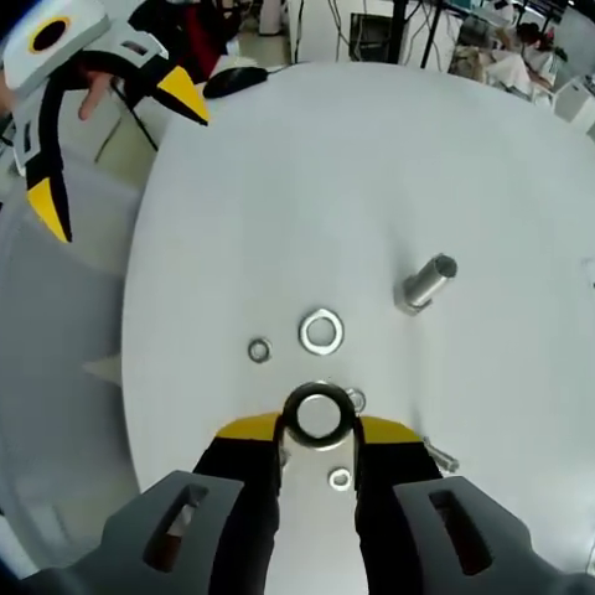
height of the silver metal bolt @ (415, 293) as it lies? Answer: approx. 6.5 cm
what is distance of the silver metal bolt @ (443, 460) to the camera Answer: approx. 12.7 cm
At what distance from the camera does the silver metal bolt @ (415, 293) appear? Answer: approx. 17.6 cm
